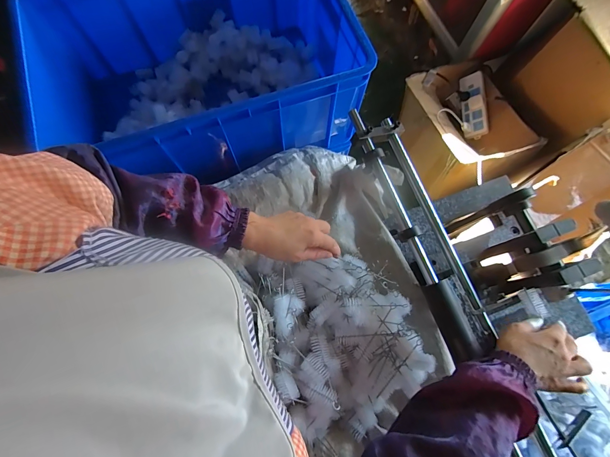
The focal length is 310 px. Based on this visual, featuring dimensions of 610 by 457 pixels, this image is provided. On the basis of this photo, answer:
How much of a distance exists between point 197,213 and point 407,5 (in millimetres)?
1737

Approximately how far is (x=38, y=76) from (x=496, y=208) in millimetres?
1018

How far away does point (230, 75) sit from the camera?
82.3 centimetres

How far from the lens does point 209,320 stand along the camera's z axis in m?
0.207

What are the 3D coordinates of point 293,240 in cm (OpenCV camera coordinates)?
(-1.5, 1.6, 42.1)

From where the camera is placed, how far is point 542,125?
1062 millimetres

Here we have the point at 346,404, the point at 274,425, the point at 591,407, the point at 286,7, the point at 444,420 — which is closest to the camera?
the point at 274,425

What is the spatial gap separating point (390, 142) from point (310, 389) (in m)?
0.409

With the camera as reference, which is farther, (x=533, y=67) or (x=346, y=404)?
(x=533, y=67)

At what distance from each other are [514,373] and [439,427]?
10.6 cm

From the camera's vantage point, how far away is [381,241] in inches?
21.61

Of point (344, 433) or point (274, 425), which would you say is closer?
point (274, 425)

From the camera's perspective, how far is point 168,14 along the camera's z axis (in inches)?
29.36

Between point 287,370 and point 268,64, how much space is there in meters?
0.704

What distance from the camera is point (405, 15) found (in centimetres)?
157.9

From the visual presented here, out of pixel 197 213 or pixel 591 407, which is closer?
pixel 197 213

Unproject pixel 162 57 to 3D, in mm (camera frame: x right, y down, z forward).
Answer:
(-375, -449, 829)

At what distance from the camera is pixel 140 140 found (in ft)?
1.730

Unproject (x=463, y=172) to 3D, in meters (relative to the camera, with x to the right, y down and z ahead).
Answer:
(0.521, -0.182, 1.033)

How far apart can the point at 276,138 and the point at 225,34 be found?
287 millimetres

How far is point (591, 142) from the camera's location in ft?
3.141

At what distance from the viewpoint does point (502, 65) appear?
51.11 inches

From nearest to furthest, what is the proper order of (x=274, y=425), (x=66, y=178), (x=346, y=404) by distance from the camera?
(x=274, y=425) < (x=66, y=178) < (x=346, y=404)
